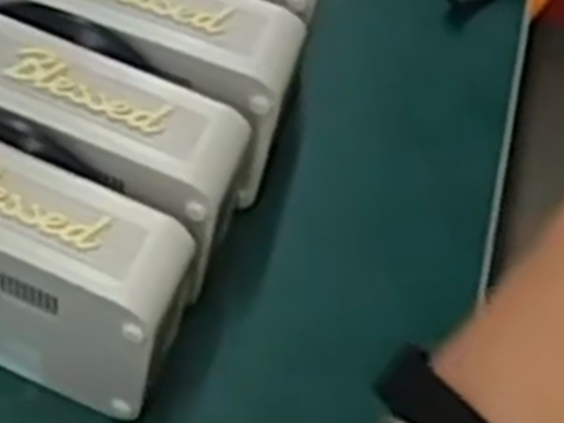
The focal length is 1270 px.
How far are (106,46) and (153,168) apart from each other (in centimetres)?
6.1

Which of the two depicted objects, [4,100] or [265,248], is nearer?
[4,100]

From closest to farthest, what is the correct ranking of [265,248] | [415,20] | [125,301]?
[125,301], [265,248], [415,20]

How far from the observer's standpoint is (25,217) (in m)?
0.45

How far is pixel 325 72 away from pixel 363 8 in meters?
0.05

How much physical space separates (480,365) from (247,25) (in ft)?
0.59

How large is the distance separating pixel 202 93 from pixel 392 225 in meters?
0.15

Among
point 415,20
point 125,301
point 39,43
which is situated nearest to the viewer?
point 125,301

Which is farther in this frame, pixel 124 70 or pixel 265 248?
pixel 265 248

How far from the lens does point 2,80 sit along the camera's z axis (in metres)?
0.48

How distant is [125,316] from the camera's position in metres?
0.45

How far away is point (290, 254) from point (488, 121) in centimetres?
14.7

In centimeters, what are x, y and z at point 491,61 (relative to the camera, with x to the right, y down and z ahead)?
(10.8, -7.8, 67.0)

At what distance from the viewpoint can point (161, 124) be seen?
1.577 ft

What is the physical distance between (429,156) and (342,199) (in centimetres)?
5.8

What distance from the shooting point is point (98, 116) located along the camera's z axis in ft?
1.57

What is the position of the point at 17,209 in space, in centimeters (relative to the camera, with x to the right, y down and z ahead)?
(-9.5, -0.1, 44.9)

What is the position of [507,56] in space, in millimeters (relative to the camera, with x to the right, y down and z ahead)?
(117, -81, 672)

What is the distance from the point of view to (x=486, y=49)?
670 millimetres

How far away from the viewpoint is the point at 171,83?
0.49 meters

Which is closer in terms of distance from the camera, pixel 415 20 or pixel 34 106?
pixel 34 106

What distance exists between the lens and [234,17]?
0.51 m

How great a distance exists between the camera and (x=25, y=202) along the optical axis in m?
0.45
